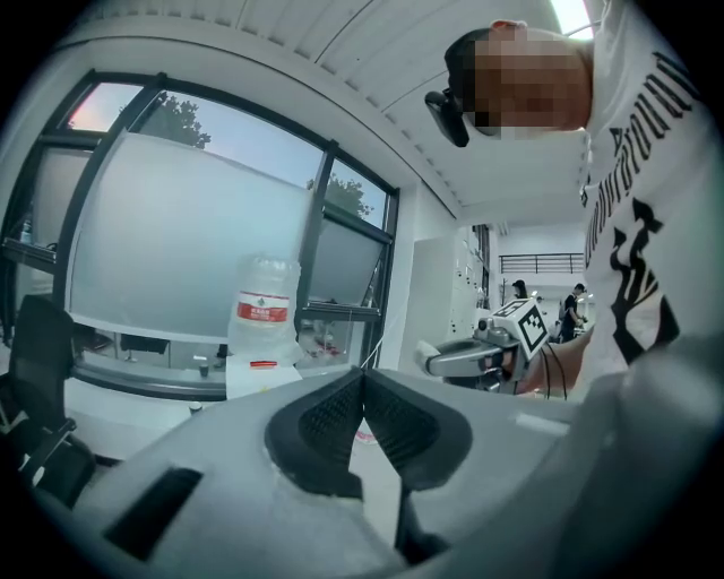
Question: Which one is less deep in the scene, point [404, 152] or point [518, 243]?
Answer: Point [404, 152].

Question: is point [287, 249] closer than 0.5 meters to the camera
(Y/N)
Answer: N.

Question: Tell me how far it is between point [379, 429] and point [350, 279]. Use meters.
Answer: Around 1.62 meters.

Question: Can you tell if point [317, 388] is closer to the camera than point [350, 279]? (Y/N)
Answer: Y.

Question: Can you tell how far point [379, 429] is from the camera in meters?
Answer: Around 0.08 meters.

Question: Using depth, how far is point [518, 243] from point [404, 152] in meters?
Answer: Around 7.15 meters.

